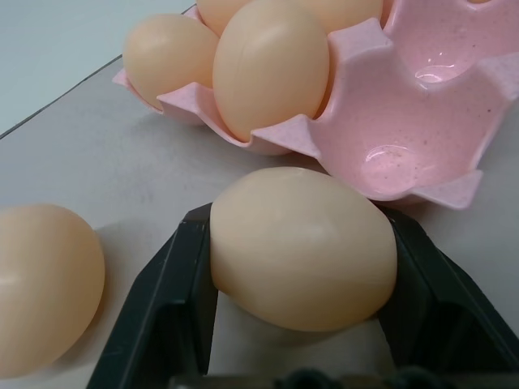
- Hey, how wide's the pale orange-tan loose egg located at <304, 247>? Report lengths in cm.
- 4.1 centimetres.
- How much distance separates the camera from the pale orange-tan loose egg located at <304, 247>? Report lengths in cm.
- 6.4 centimetres.
